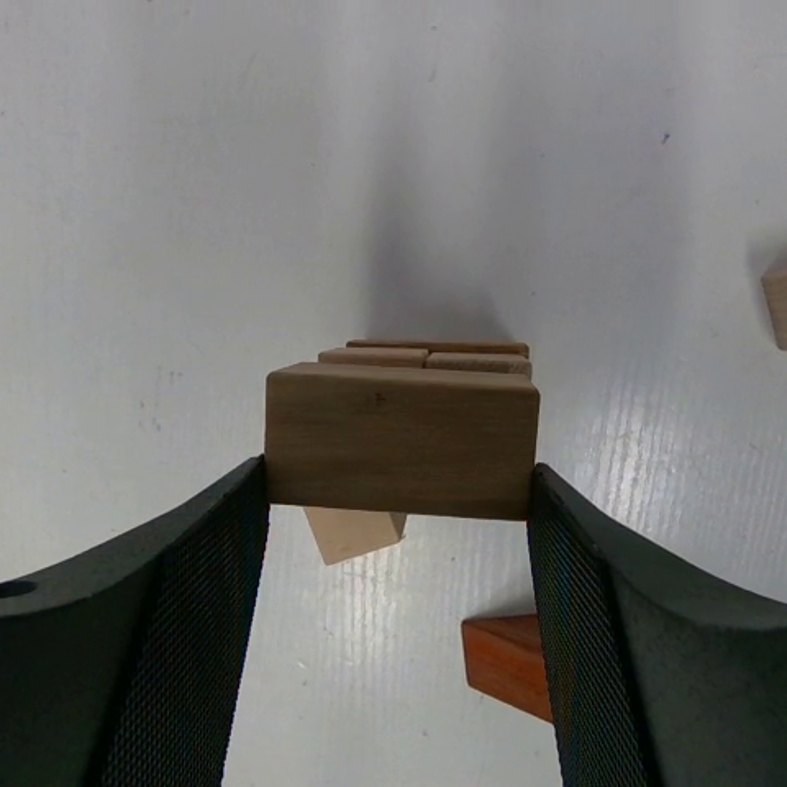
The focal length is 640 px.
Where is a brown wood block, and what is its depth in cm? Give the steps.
Position in the image: (366, 438)
Endpoints: (265, 431), (535, 448)
Size in pixels = √((535 - 265)² + (448 - 431)²) = 271 px
Physical size ≈ 5.8 cm
Distance = focal length × physical size / size in pixels = 640 × 5.8 / 271 = 13.7 cm
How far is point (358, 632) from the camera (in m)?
0.270
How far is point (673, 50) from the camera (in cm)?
23.3
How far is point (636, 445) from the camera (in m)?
0.253
